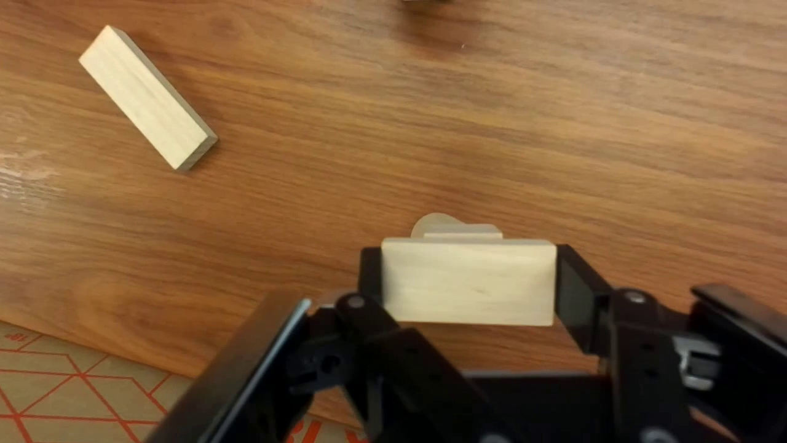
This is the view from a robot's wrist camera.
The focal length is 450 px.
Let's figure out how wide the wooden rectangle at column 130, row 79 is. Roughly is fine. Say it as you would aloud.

three centimetres

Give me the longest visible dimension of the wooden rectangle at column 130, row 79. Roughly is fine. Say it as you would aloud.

nine centimetres

